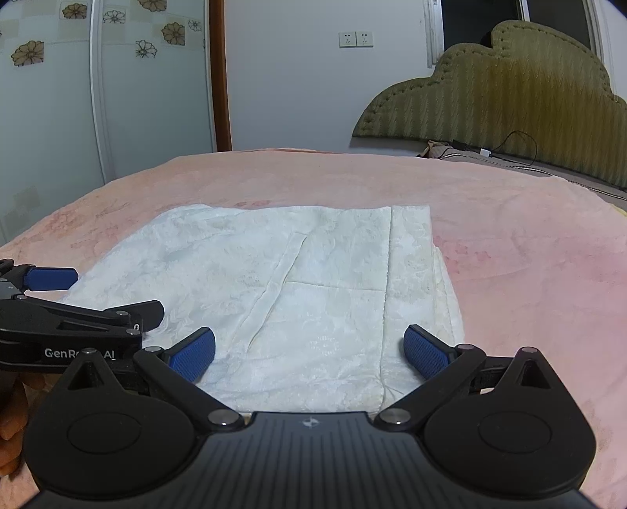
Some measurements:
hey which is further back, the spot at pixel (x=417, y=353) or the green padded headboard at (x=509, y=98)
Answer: The green padded headboard at (x=509, y=98).
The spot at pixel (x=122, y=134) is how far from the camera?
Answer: 89.7 cm.
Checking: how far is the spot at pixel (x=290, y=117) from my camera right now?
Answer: 143.9 cm.
